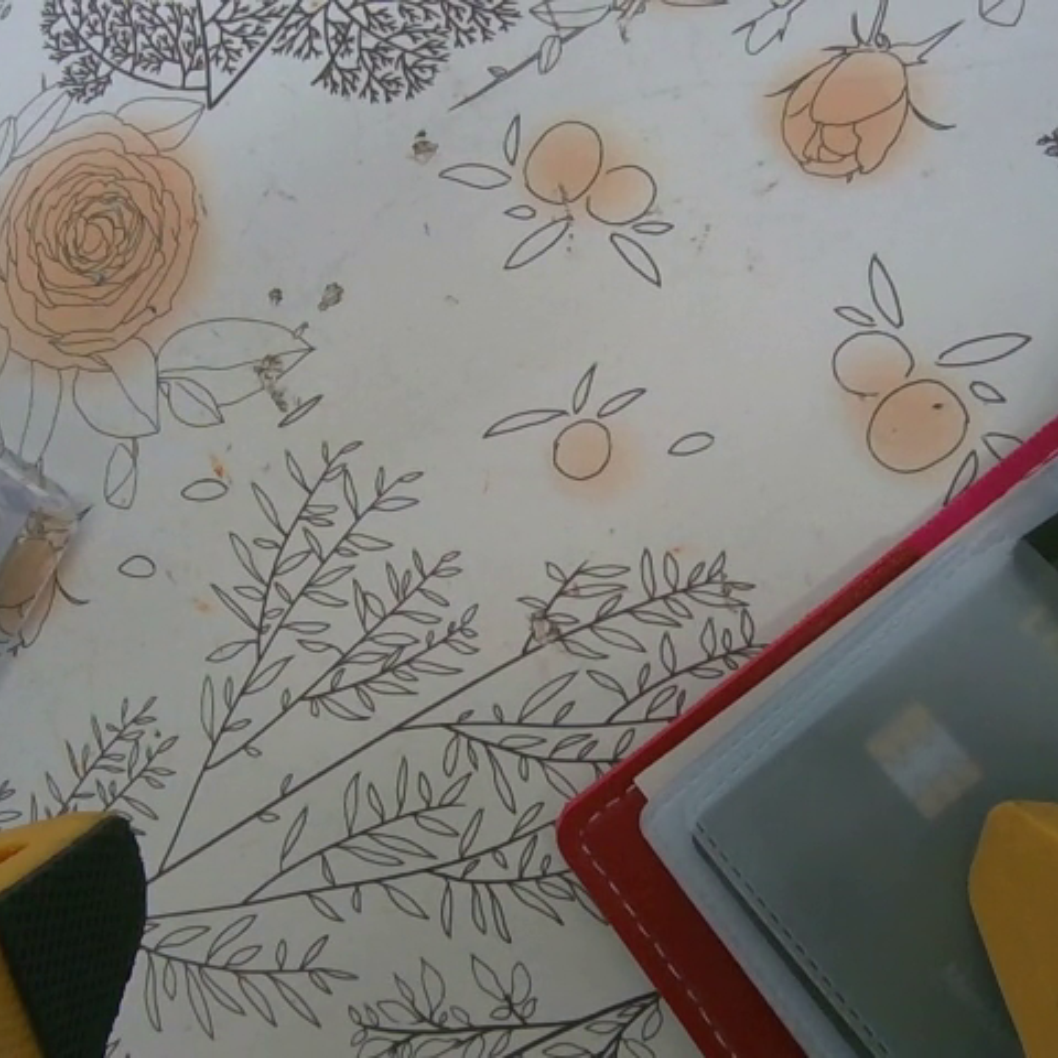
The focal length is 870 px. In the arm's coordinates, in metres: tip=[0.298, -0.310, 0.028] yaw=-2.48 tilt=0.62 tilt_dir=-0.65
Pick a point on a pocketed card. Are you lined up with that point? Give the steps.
Pocketed card: pixel (922, 761)
Spot straight below the gripper: (581, 823)
Offset right in the image ≈ 0.040 m
Offset up in the image ≈ 0.008 m
Image right, in the arm's axes = (cos(yaw), sin(yaw)) = (cos(-2.48), sin(-2.48)) = (-0.789, -0.614)
Image up, in the arm's axes = (-sin(yaw), cos(yaw)) = (0.614, -0.789)
Move = offset right × image right + offset up × image up = 0.040 × (-0.789, -0.614) + 0.008 × (0.614, -0.789) = (-0.027, -0.031) m
Target = tip + move = (0.298, -0.310) + (-0.027, -0.031) = (0.271, -0.341) m
Distance to move = √((-0.027)² + (-0.031)²) = 0.041 m
Lined up (within 0.02 m)? 0.041 ≥ 0.02, so no
